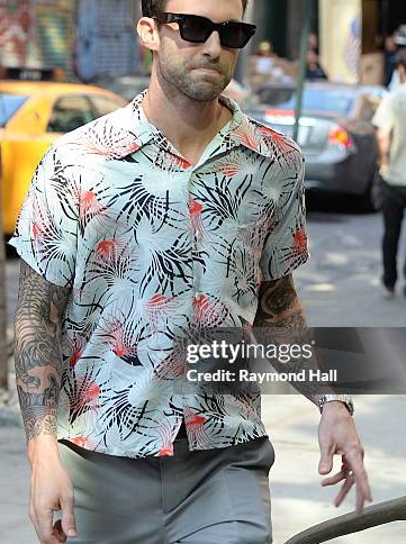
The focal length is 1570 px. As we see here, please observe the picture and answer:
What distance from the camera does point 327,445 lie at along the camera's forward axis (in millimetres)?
3050

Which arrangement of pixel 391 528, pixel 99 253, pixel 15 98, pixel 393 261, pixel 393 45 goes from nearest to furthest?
1. pixel 99 253
2. pixel 391 528
3. pixel 393 261
4. pixel 15 98
5. pixel 393 45

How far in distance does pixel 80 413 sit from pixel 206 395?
248 mm

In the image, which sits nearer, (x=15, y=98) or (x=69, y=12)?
(x=15, y=98)

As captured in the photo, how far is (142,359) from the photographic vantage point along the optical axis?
2.99m

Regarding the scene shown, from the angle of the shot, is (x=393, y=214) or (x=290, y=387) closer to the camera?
(x=290, y=387)

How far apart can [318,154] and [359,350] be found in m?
14.5

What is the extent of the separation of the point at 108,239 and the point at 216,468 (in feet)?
1.62

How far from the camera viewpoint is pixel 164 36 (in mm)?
3067

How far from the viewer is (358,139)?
17.8 metres

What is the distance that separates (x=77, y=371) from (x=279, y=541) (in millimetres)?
2726

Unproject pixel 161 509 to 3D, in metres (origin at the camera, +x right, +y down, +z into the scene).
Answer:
(-0.08, 0.46, 3.04)

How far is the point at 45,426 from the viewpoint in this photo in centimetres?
295

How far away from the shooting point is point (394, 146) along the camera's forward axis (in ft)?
37.8

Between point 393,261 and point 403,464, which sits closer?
point 403,464

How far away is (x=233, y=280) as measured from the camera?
10.1ft

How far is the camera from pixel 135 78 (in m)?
20.7

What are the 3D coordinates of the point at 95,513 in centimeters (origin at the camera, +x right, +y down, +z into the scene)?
(-21, 46, 302)

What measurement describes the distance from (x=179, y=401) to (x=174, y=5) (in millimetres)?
771

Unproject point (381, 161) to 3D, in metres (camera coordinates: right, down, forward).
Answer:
(1.32, -0.82, 11.53)

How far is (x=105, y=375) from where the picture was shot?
119 inches

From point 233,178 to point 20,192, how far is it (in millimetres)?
10482

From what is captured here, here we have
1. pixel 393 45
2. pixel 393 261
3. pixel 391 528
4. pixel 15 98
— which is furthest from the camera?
pixel 393 45
